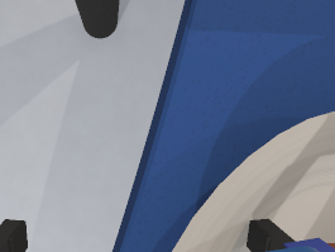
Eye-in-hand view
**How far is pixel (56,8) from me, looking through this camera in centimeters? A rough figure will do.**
76

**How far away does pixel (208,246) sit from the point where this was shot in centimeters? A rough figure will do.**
14

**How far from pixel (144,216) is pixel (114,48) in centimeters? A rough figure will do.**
70

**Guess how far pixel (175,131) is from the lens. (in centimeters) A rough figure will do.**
15

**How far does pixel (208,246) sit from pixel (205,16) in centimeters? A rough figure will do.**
11

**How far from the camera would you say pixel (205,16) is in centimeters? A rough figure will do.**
15

